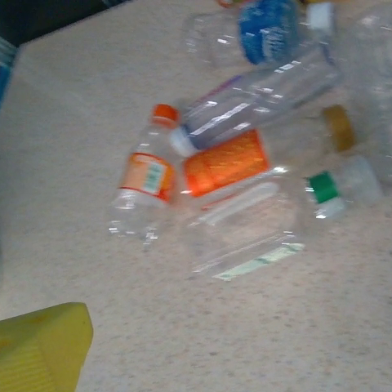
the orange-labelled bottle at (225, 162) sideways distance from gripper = 0.7 in left
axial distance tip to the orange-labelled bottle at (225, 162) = 7.6 in
